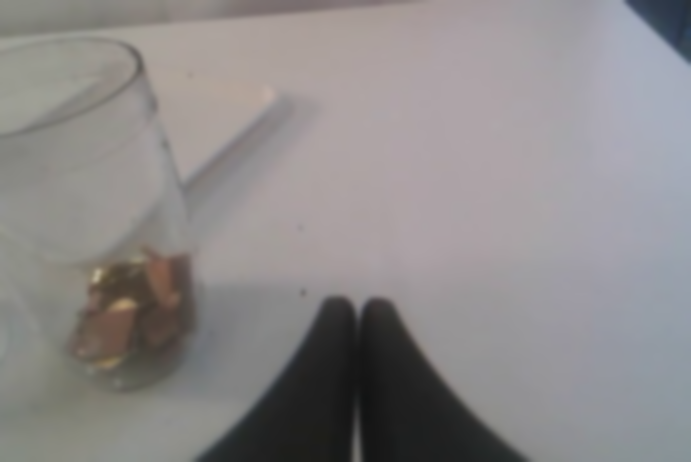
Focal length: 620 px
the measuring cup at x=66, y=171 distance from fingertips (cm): 15
